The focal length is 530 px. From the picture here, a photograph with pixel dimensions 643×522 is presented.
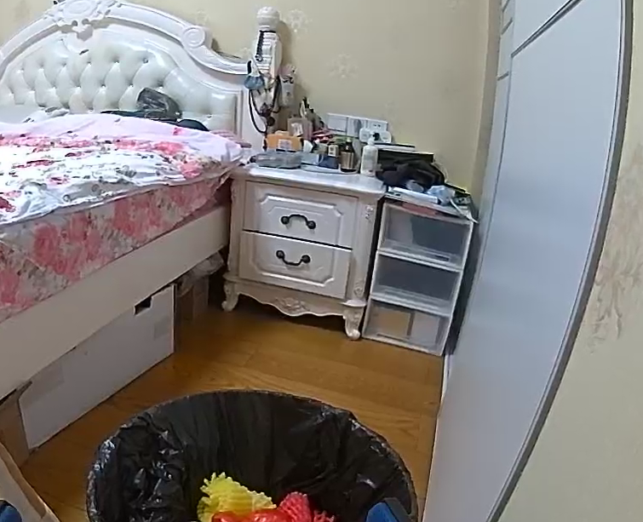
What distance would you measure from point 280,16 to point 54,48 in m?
1.137

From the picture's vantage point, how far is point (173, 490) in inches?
16.19

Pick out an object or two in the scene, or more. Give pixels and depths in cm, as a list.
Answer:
- wooden floor (280, 359): 172.1 cm
- round black-lined trash bin (250, 504): 44.5 cm

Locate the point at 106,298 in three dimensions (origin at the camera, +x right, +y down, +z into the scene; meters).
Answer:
(-0.543, 0.086, 1.260)

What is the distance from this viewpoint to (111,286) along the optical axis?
50.10 inches

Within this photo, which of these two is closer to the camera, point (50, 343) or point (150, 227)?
point (50, 343)

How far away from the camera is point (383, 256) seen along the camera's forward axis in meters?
1.890

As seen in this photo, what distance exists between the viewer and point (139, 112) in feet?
6.642

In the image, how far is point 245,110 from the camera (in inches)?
85.01

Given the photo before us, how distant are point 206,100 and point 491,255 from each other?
4.861ft

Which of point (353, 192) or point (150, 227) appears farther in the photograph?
point (353, 192)

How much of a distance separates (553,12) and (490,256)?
0.650m

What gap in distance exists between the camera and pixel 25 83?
7.627 feet

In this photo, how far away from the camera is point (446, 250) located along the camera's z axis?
72.29 inches

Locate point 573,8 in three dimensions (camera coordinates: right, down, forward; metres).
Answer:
(0.334, -0.329, 0.558)

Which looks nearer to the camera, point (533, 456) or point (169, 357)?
point (533, 456)

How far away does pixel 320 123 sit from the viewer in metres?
2.165

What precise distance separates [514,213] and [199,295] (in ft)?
4.254
